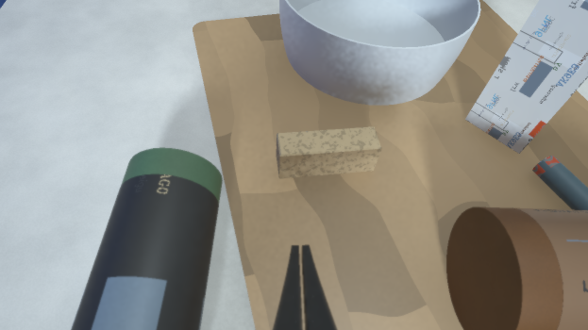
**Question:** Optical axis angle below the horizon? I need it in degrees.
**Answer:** 53 degrees

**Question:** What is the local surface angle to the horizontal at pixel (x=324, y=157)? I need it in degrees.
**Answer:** 89 degrees

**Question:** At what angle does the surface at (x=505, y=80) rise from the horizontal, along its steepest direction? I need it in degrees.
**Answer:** 90 degrees

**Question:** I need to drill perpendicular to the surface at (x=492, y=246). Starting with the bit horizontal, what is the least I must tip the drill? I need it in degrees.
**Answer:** 0 degrees

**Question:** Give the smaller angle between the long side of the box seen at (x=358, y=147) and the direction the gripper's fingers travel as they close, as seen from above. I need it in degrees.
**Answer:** 7 degrees

